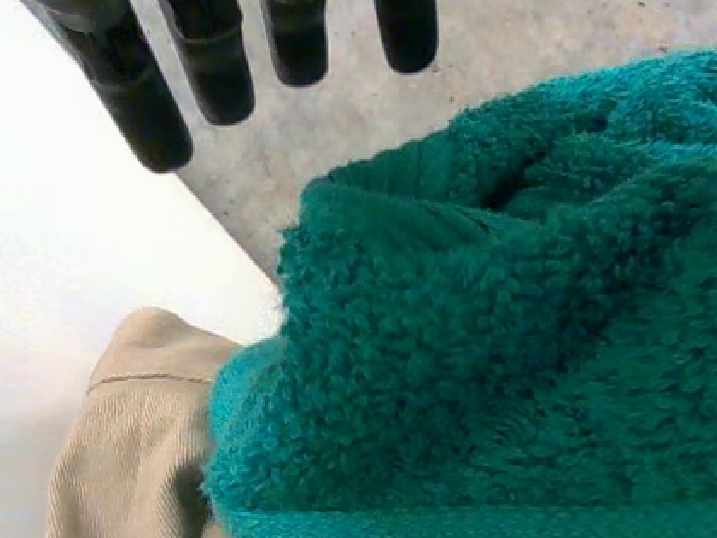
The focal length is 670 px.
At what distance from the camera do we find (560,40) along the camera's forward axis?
1.414 ft

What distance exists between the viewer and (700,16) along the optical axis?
1.359 feet

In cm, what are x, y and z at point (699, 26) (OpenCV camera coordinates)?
(21.6, -15.4, 41.4)

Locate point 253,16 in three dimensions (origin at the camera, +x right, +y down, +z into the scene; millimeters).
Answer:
(-69, -169, 472)

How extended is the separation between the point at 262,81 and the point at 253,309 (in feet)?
0.516

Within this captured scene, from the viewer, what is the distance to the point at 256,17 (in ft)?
1.547

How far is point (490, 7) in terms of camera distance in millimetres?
440

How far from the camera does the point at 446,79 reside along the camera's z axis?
445 mm

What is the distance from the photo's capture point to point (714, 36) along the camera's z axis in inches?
16.22

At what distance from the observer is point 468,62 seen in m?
0.442

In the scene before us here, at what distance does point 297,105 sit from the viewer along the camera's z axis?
46.3cm

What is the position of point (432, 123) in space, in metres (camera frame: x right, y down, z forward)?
(0.050, -0.095, 0.447)

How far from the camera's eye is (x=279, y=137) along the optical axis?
466 millimetres
